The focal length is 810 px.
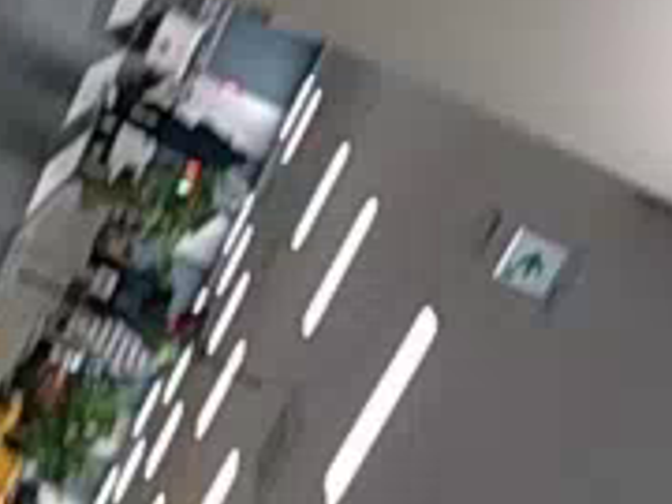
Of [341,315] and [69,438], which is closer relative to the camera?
[341,315]

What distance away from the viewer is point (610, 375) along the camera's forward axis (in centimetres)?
295.3

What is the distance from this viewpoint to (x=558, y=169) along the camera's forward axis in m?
4.043

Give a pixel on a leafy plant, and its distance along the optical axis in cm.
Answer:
(69, 420), 1081.5 cm

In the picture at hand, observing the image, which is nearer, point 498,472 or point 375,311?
point 498,472

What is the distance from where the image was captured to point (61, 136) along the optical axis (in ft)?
22.545

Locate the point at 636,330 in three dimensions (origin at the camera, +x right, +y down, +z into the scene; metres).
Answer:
(0.995, 0.255, 2.929)

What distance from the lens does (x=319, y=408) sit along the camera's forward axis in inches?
233.33

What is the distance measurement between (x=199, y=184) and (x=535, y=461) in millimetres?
7282

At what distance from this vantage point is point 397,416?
14.948ft

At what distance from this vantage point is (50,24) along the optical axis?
4605 millimetres

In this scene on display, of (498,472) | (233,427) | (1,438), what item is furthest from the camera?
(1,438)

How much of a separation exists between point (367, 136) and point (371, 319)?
320.1 centimetres

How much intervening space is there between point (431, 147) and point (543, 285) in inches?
115.39

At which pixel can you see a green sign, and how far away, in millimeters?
(535, 259), 3433 millimeters

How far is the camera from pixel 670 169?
2365 mm

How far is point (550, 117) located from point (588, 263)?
125.7 centimetres

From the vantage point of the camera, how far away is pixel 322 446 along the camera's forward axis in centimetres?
544.2

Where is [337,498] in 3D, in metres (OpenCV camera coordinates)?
(-0.012, 1.412, 4.850)
